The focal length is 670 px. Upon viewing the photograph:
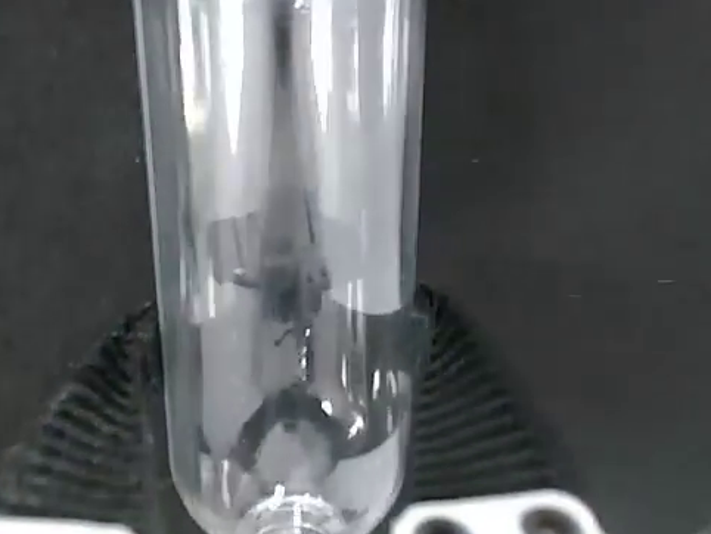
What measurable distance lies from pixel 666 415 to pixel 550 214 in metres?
0.06

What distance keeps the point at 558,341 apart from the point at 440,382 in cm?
5.6

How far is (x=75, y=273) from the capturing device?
0.429ft

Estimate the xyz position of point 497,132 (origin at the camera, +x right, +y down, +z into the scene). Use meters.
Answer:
(0.028, -0.027, 0.133)

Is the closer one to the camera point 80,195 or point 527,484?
point 527,484

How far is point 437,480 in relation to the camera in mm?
90

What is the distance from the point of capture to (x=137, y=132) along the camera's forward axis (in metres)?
0.12

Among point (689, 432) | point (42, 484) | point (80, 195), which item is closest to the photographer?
point (42, 484)

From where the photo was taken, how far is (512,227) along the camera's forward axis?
14.1cm

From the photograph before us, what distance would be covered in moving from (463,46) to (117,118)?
0.07 m

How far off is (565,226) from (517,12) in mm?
45

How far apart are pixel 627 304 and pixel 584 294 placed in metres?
0.01

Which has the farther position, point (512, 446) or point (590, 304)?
point (590, 304)

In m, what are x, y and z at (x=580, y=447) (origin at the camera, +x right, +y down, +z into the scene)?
(0.052, 0.042, 0.164)

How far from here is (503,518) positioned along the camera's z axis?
8.1 centimetres

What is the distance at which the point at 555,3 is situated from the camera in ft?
0.41

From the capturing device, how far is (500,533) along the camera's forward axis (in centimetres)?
8.0

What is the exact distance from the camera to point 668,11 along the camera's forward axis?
129mm

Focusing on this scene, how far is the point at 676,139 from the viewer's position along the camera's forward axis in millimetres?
139

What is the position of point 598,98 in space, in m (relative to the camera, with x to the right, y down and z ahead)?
(0.048, -0.033, 0.133)

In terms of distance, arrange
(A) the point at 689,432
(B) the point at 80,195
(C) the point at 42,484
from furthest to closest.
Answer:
(A) the point at 689,432 > (B) the point at 80,195 > (C) the point at 42,484
